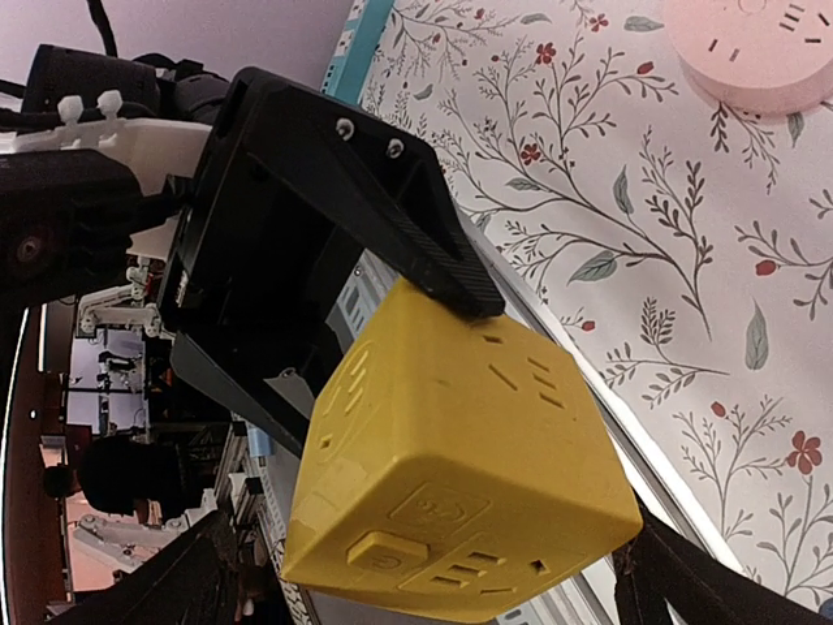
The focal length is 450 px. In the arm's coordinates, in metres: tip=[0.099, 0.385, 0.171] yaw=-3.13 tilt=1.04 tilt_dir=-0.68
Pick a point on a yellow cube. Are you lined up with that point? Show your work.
Yellow cube: pixel (464, 485)
Where the gripper would land if lowered straight down: (424, 539)
Error right in the picture ≈ 0.029 m
Error up in the picture ≈ 0.021 m
Picture right, in the arm's axes = (cos(yaw), sin(yaw)) = (cos(-3.13), sin(-3.13)) = (-1.000, -0.012)
Picture up, in the arm's axes = (-sin(yaw), cos(yaw)) = (0.012, -1.000)
Move = error right * picture right + error up * picture up = 0.029 * (-1.000, -0.012) + 0.021 * (0.012, -1.000) = (-0.029, -0.021) m
Target = tip + move = (0.099, 0.385) + (-0.029, -0.021) = (0.070, 0.364) m
Distance to move = sqrt((-0.029)^2 + (-0.021)^2) = 0.036 m
Lined up (within 0.02 m)? 0.036 >= 0.02, so no
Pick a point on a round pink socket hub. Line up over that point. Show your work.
Round pink socket hub: pixel (759, 55)
Where the gripper would land if lowered straight down: (424, 539)
Error right in the picture ≈ 0.081 m
Error up in the picture ≈ 0.167 m
Picture right, in the arm's axes = (cos(yaw), sin(yaw)) = (cos(-3.13), sin(-3.13)) = (-1.000, -0.012)
Picture up, in the arm's axes = (-sin(yaw), cos(yaw)) = (0.012, -1.000)
Move = error right * picture right + error up * picture up = 0.081 * (-1.000, -0.012) + 0.167 * (0.012, -1.000) = (-0.079, -0.168) m
Target = tip + move = (0.099, 0.385) + (-0.079, -0.168) = (0.020, 0.217) m
Distance to move = sqrt((-0.079)^2 + (-0.168)^2) = 0.186 m
Lined up before moving (within 0.02 m)? 0.186 >= 0.02, so no
